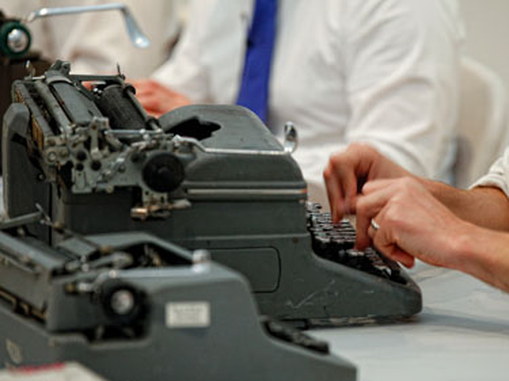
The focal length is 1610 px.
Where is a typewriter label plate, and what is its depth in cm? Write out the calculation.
Position in the image: (187, 315)
Edge pixels: (166, 315), (209, 313)
Size in pixels = √((209 − 166)² + (315 − 313)²) = 43 px
Physical size ≈ 4.2 cm
Distance = focal length × physical size / size in pixels = 1610 × 4.2 / 43 = 157.3 cm
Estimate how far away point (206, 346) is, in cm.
158.1
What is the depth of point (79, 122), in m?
1.777
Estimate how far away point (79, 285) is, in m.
1.554
